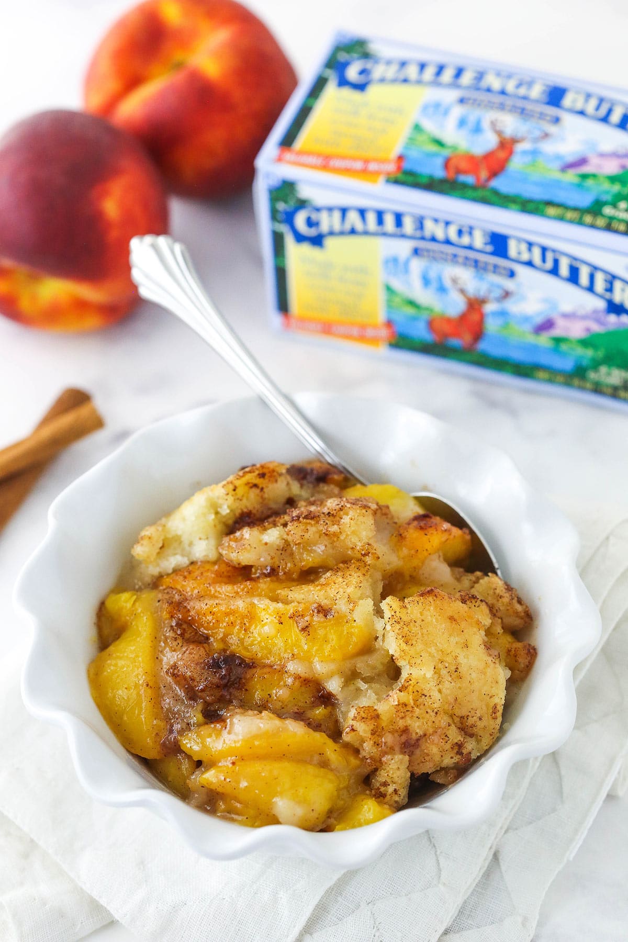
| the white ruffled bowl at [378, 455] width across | 5.8 inches |
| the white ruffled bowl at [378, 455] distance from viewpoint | 15.9 inches |
